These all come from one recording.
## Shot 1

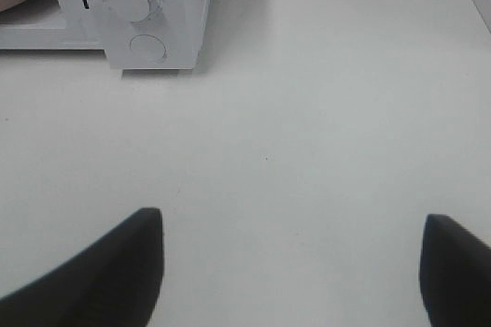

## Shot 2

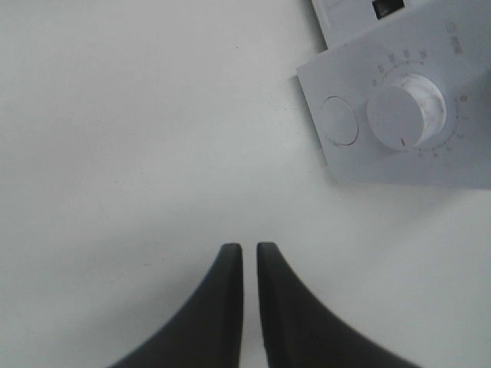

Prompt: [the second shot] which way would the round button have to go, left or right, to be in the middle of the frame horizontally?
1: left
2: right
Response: 1

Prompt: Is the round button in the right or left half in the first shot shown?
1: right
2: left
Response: 2

